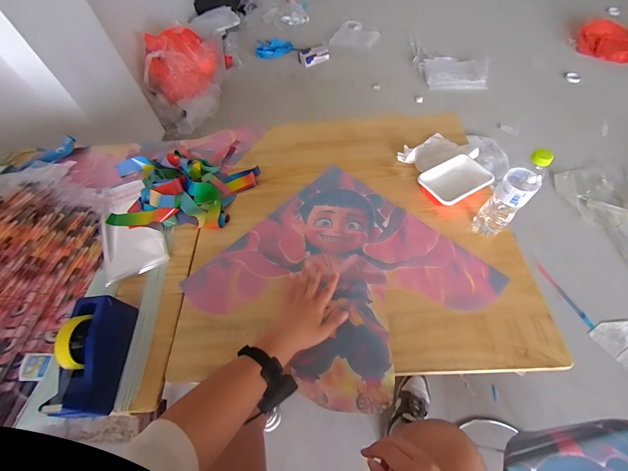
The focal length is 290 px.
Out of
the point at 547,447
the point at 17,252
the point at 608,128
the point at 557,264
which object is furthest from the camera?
the point at 608,128

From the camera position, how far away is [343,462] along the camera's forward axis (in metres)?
0.941

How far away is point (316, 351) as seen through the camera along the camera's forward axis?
594 millimetres

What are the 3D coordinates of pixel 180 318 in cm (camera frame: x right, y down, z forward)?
(-31.3, 19.6, 67.3)

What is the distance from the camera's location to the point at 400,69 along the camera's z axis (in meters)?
2.129

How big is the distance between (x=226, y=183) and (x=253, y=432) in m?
0.641

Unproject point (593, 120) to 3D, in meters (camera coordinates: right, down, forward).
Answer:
(1.620, -0.669, 1.661)

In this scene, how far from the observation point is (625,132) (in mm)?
1576

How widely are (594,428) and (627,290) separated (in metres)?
0.988

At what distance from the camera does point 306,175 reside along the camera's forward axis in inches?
33.45

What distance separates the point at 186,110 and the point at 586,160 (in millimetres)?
2623

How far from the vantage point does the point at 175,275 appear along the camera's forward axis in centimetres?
73.4

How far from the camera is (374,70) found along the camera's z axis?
2.171 metres

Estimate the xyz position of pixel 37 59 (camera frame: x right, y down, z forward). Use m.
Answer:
(-1.415, -0.901, 1.466)

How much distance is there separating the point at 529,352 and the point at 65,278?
1137mm

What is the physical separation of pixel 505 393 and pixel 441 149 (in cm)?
87.1

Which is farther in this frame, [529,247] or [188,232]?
[529,247]

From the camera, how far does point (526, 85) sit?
1912 millimetres

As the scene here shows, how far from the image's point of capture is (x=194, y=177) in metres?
0.855

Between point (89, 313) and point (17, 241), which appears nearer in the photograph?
point (89, 313)

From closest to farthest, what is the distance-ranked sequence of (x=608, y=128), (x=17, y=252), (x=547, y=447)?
1. (x=547, y=447)
2. (x=17, y=252)
3. (x=608, y=128)

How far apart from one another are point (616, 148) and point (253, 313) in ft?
6.778

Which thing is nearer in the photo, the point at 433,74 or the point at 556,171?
the point at 556,171
